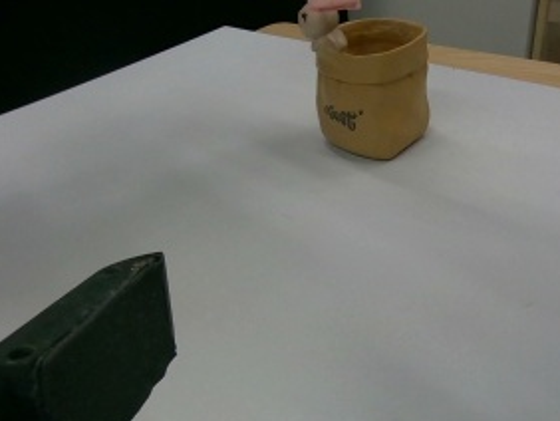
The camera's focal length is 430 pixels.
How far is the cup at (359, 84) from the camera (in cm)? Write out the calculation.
Actual size: about 7.5 cm
Edge pixels: (316, 84), (425, 84)
Apparent size = 425 - 316 = 109 px
Distance from the camera = focal length * actual size / apparent size = 430 * 7.5 / 109 = 29.6 cm
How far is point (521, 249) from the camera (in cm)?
22.8
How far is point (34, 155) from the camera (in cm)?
40.7
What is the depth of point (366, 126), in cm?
29.4
